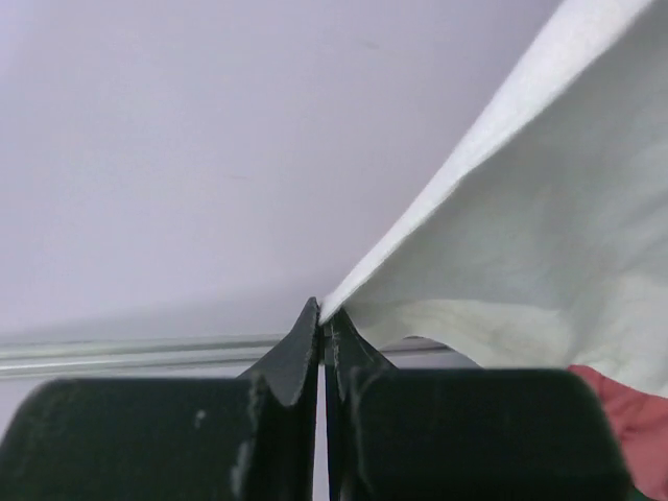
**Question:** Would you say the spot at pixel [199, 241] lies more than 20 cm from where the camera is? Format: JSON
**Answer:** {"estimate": true}

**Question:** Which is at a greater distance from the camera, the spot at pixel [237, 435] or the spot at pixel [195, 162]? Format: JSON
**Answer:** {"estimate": "spot at pixel [195, 162]"}

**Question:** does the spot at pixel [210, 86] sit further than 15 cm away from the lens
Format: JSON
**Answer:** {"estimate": true}

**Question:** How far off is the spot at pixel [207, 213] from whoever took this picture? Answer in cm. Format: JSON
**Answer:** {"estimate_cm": 37.8}

